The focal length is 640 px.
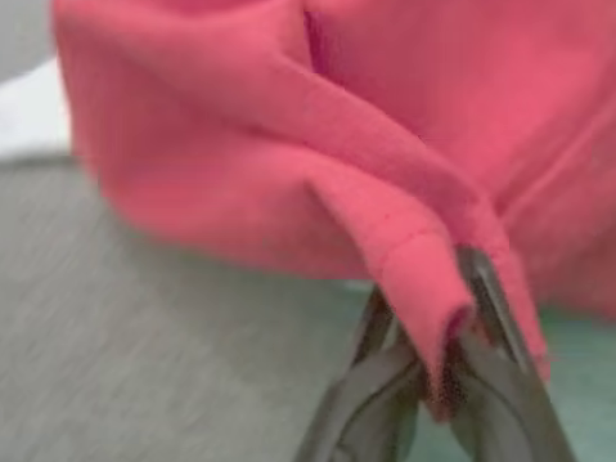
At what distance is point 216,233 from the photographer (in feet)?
0.41

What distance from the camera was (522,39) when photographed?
0.12 meters

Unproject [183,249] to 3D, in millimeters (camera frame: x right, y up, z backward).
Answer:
(-30, -4, -164)

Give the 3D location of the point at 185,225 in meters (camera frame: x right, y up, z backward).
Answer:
(-0.023, 0.001, -0.130)

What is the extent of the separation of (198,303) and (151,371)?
0.059ft

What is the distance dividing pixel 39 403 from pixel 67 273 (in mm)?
35

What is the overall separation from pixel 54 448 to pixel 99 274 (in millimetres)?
43

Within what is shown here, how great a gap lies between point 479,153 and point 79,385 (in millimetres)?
96

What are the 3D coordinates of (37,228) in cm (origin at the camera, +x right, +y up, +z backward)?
(-7.0, 0.1, -18.2)

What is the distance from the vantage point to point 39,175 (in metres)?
0.20

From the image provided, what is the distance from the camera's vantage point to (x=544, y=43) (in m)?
0.12

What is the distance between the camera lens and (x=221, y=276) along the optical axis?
0.508 feet

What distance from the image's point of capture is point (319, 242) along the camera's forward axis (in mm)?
114

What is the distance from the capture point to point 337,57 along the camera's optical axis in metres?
0.12

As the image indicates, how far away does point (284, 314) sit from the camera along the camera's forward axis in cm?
14.3

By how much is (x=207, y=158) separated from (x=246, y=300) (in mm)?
37

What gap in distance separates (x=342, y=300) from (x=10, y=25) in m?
0.22

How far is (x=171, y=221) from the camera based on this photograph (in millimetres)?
133
